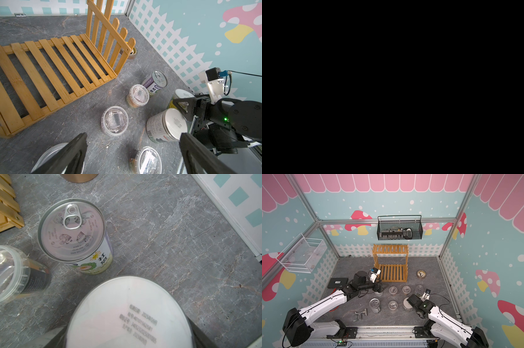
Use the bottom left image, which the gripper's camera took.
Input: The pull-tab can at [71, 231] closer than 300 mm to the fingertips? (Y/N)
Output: Y.
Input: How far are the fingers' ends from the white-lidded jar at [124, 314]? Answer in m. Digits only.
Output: 0.035
